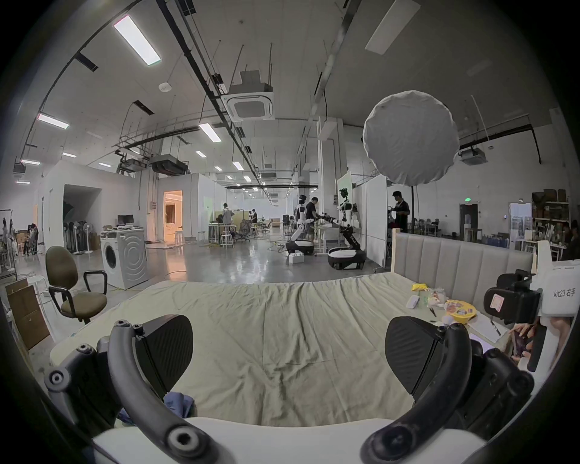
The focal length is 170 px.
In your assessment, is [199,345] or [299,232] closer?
[199,345]

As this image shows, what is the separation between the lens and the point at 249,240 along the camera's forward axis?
661.5cm

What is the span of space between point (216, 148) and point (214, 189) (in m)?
1.888

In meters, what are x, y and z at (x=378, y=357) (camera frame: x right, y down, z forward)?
(0.307, 0.435, 0.446)

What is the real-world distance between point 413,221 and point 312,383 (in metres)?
1.762

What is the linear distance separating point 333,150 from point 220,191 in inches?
202.41

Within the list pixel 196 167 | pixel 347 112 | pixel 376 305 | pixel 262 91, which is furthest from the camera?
pixel 196 167

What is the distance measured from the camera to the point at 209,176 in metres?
7.145

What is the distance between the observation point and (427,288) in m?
0.841

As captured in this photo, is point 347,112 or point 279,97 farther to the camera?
point 347,112

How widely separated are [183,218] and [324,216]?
6071 mm

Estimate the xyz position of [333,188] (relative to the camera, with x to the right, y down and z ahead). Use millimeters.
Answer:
(1598, -1632, 6046)

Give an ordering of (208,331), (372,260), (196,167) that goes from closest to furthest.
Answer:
(208,331), (372,260), (196,167)

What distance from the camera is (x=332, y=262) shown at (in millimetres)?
3154

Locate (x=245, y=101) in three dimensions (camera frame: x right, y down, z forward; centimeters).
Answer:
(-87.5, -255.3, 262.3)

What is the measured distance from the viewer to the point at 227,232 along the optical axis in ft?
19.398

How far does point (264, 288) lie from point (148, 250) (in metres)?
5.916

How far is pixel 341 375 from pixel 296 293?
0.658 metres

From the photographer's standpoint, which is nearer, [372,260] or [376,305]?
[376,305]

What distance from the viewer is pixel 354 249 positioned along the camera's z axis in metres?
3.165

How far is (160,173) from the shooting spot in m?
6.055

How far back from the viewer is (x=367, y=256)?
11.904 ft

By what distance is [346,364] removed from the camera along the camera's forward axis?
441mm
